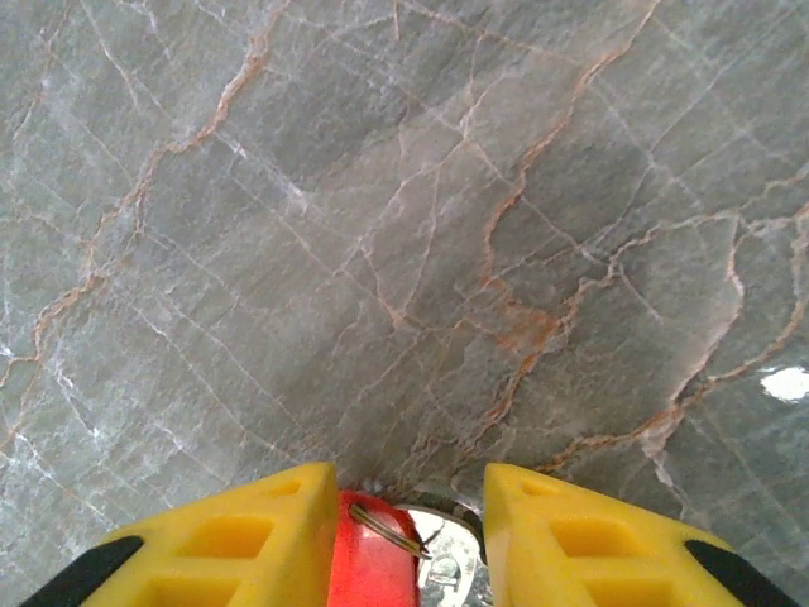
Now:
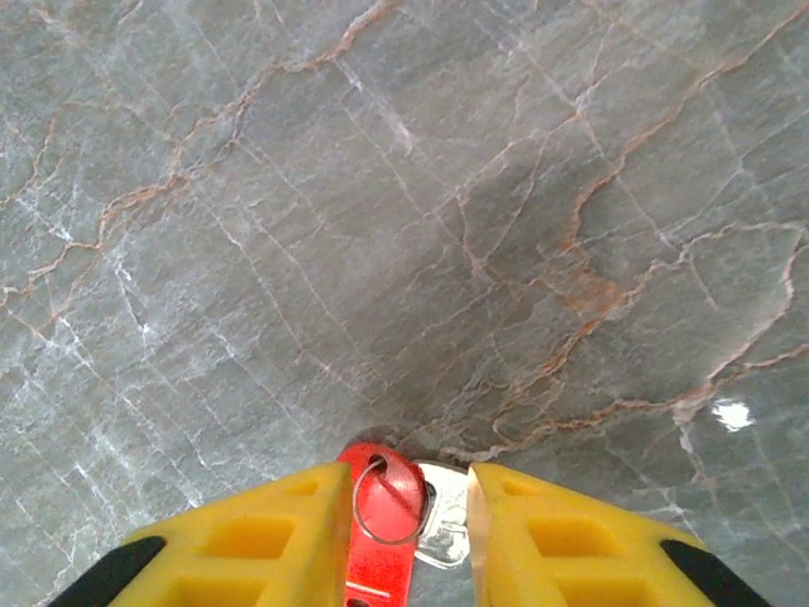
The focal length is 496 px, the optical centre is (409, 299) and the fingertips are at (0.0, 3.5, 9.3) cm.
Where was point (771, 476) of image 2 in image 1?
[769, 500]
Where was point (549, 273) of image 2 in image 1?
[473, 313]
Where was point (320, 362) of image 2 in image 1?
[265, 442]
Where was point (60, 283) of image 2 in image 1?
[10, 400]
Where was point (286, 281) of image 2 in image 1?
[215, 364]
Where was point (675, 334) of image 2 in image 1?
[623, 356]
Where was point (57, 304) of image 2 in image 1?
[11, 420]
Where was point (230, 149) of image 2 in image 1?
[137, 240]
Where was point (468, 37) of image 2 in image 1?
[337, 82]
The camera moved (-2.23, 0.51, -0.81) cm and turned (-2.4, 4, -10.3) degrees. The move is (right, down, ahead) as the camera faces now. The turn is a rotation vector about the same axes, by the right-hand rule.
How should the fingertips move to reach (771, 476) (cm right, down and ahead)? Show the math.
Match in image 1: (769, 500)
Lens distortion: small
With the camera's turn undone = (769, 500) rotated by (2.4, -4, 10.3) degrees = (676, 522)
Shift in x = 676 − 771 = -95 px
Pixels from centre = 676 − 409 = 267 px
Depth = (focal length × move right − pixels from centre × move ahead) ÷ shift = (496 × (-2.23) − 267 × (-0.81)) ÷ (-95) = (-1106.08 − (-216.27)) ÷ (-95) = -889.81 ÷ (-95) = 9.4 cm
Right of the camera = (x − centre x) × depth ÷ focal length = (771 − 409) × 9.4 ÷ 496 = 6.9 cm
Down from the camera = (y − centre y) × depth ÷ focal length = (476 − 299) × 9.4 ÷ 496 = 3.4 cm
From the fingertips = (right, down, depth) − fingertips = (6.9, 3.4, 9.4) − (0.0, 3.5, 9.3) = (6.9, -0.1, 0.1) cm
Between the fingers? no
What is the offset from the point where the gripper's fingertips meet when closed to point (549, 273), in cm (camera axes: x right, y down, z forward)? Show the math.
Match in image 1: (473, 313)
Lens distortion: small
With the camera's turn undone = (473, 313) rotated by (2.4, -4, 10.3) degrees = (437, 300)
Shift in x = 437 − 549 = -112 px
Pixels from centre = 437 − 409 = 28 px
Depth = (focal length × move right − pixels from centre × move ahead) ÷ shift = (496 × (-2.23) − 28 × (-0.81)) ÷ (-112) = (-1106.08 − (-22.68)) ÷ (-112) = -1083.4 ÷ (-112) = 9.7 cm
Right of the camera = (x − centre x) × depth ÷ focal length = (549 − 409) × 9.7 ÷ 496 = 2.7 cm
Down from the camera = (y − centre y) × depth ÷ focal length = (273 − 299) × 9.7 ÷ 496 = -0.5 cm
From the fingertips = (right, down, depth) − fingertips = (2.7, -0.5, 9.7) − (0.0, 3.5, 9.3) = (2.7, -4.0, 0.4) cm
Between the fingers? no
